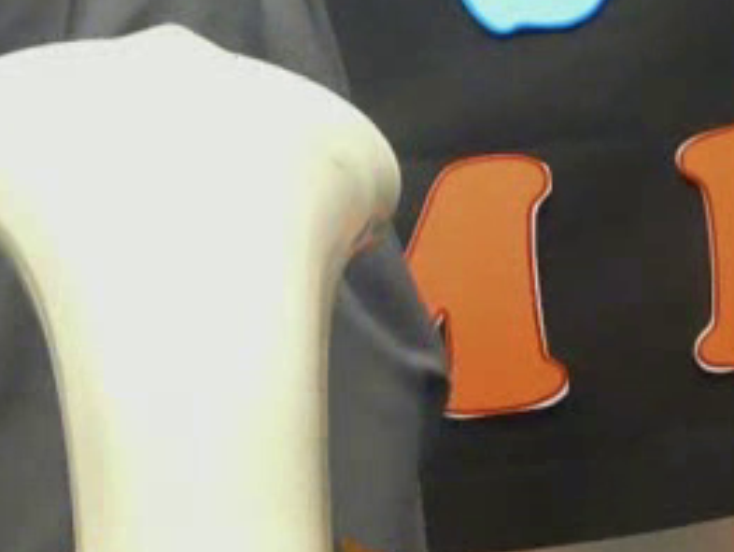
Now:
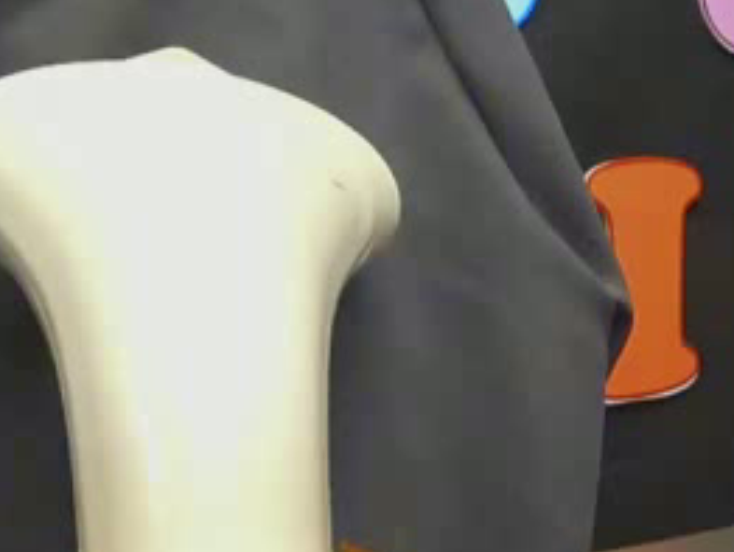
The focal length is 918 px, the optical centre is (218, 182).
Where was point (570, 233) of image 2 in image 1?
[383, 314]
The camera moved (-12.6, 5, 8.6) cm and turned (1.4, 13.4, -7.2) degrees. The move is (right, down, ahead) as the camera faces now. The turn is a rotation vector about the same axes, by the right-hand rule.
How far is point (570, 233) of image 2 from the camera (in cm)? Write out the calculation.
In image 1: (383, 314)
Lens distortion: too large to triangulate
Depth by eye ~ 24.9 cm
